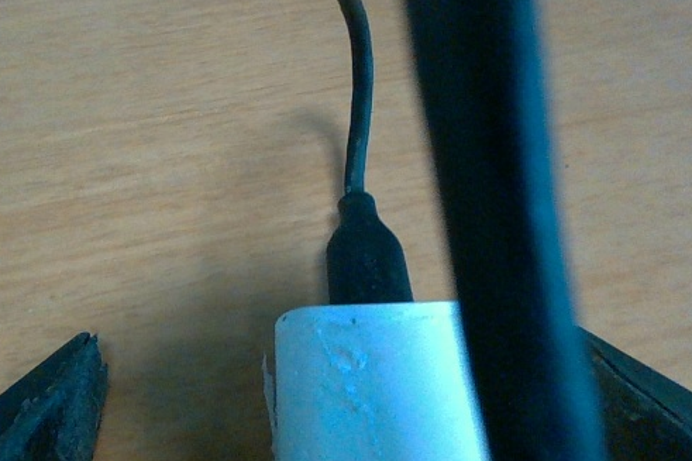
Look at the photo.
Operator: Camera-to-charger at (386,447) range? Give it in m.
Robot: 0.081 m
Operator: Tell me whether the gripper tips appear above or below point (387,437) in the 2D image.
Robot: above
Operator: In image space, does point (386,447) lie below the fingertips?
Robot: yes
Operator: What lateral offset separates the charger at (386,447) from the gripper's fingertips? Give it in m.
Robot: right: 0.008 m
